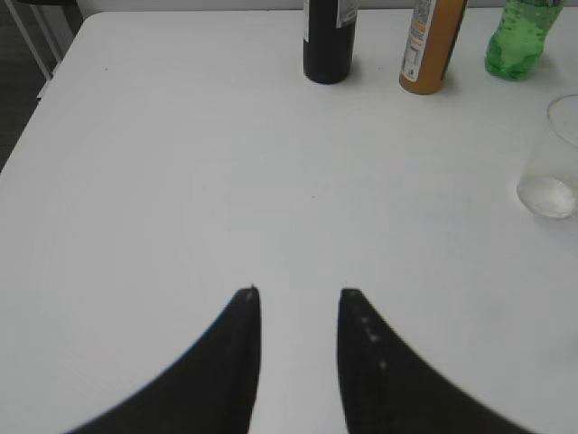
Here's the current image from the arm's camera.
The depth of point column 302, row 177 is 43.7 centimetres.
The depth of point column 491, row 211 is 40.7 centimetres.
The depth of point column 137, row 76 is 54.7 centimetres.
